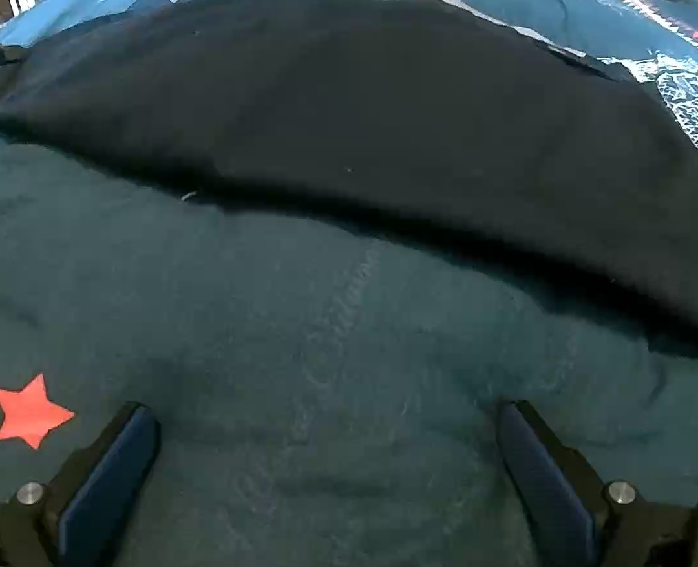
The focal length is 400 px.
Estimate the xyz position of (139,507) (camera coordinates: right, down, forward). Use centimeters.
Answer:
(-5.1, 5.5, 7.7)

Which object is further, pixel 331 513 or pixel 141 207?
pixel 141 207

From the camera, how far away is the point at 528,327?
0.109m

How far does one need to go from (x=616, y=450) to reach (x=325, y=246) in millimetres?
110

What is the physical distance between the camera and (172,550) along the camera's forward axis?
0.233 feet

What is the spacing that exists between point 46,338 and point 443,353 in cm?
12.3

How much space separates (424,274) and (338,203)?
3.5 centimetres

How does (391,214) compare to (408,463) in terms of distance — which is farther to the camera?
(391,214)

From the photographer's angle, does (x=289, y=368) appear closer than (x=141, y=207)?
Yes

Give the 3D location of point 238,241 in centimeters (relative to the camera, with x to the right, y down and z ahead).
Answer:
(-3.4, -1.3, 12.0)

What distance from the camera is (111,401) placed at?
9.4cm

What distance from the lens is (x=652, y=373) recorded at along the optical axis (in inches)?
4.05

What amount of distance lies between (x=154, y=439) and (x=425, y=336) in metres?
0.078

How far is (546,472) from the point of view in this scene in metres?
0.075

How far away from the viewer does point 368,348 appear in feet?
0.339

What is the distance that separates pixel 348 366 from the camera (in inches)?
3.98

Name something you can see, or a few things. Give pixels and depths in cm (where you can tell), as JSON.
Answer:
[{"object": "red star", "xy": [30, 412]}, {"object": "large dark navy garment", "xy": [360, 145]}, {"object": "teal blanket", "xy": [327, 353], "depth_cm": 10.3}]

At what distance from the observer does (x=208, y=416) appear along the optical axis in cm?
9.4
